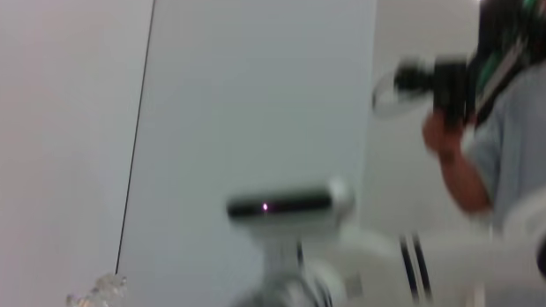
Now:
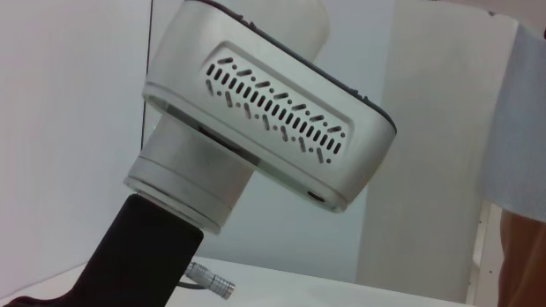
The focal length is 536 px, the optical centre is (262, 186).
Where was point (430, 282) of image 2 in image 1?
out of view
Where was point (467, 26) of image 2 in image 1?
[429, 181]
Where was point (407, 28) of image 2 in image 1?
[373, 182]
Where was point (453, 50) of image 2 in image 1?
[418, 203]
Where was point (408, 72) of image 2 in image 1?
[377, 223]
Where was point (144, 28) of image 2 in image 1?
[122, 192]
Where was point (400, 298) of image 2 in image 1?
out of view
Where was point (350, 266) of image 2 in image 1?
out of view
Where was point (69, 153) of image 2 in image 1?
out of view
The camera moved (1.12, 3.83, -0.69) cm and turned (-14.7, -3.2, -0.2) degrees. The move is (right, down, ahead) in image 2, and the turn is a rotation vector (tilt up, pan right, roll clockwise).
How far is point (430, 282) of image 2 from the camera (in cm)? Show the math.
Same point in image 1: out of view, so can't triangulate
Estimated depth ≈ 174.0 cm
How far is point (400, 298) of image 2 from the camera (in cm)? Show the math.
Same point in image 1: out of view, so can't triangulate
Estimated depth ≈ 81.3 cm
